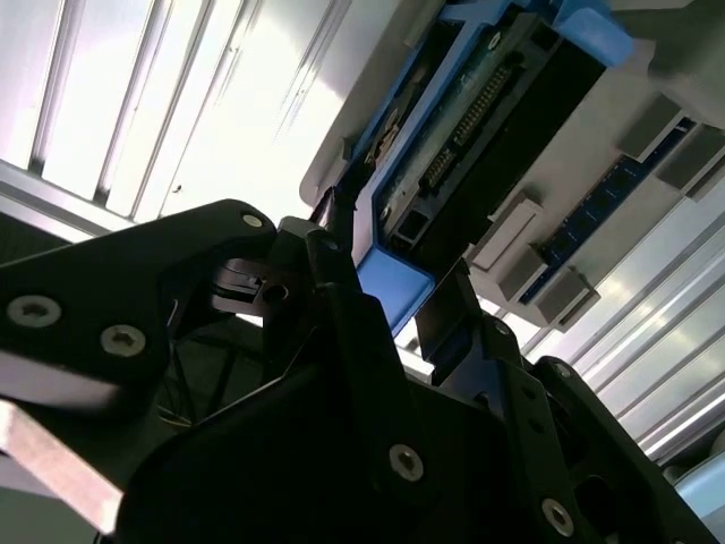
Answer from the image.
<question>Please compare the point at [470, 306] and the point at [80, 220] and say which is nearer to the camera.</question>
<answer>The point at [470, 306]</answer>
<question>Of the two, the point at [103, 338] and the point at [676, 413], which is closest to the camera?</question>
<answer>The point at [103, 338]</answer>
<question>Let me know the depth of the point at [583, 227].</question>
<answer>0.269 meters</answer>
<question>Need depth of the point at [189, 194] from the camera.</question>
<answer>0.286 meters</answer>
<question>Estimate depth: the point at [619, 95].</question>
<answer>0.249 meters</answer>
